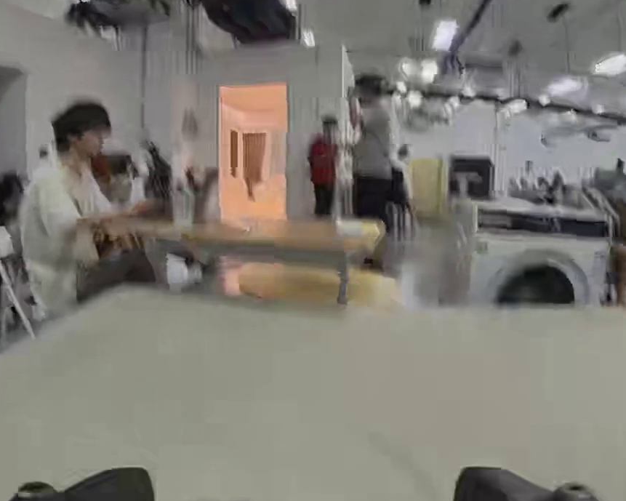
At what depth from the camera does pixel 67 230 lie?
138.2 cm

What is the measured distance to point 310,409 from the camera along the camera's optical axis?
1.953ft

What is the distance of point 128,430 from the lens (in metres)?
0.499

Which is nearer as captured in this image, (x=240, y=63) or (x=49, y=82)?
(x=49, y=82)

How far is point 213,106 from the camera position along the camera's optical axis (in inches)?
246.93

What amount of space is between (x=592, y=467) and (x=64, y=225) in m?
1.653

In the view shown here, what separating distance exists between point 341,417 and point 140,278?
1.328 meters

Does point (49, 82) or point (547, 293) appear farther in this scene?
point (49, 82)

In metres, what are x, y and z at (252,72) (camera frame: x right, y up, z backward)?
(-0.927, 2.828, -6.154)

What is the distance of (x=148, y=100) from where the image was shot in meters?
5.685

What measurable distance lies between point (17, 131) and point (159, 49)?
260.2 cm

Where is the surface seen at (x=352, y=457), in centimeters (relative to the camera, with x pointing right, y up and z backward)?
(5.3, -26.1, -48.2)

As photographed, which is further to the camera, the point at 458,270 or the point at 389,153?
the point at 389,153

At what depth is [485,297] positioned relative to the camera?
147.2cm

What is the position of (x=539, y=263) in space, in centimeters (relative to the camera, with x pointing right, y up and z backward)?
(85.0, -3.6, -141.7)

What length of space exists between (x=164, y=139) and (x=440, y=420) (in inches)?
237.91

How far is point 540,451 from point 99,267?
1.556 m

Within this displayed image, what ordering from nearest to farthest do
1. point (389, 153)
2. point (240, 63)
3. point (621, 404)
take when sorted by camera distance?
point (621, 404) < point (389, 153) < point (240, 63)

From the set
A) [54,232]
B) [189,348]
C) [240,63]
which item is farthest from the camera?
[240,63]

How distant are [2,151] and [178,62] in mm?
2888

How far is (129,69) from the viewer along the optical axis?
18.087 ft

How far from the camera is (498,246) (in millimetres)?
1424

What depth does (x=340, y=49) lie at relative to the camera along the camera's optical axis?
6075 mm
